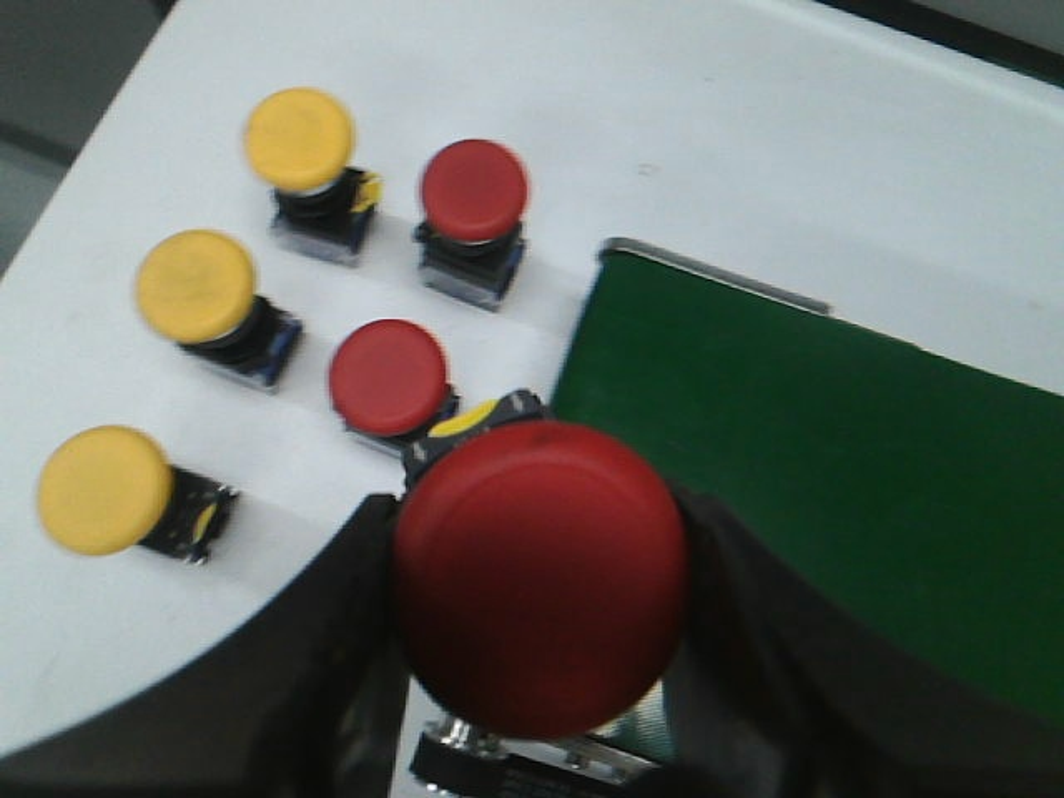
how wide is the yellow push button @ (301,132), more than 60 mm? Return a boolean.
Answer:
False
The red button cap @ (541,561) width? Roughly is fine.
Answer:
Around 38 mm across.
